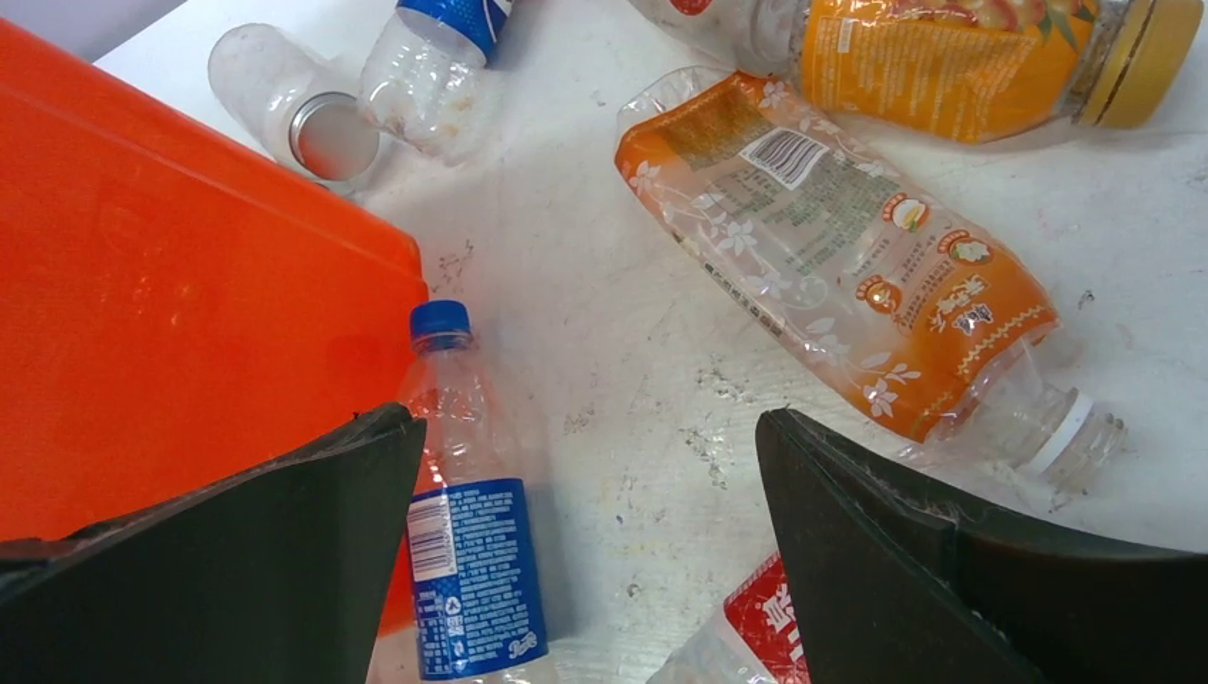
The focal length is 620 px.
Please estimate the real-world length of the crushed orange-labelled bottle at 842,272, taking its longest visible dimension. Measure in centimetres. 21.3
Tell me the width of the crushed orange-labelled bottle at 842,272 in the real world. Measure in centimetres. 6.9
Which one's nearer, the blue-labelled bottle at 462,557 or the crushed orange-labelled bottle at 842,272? crushed orange-labelled bottle
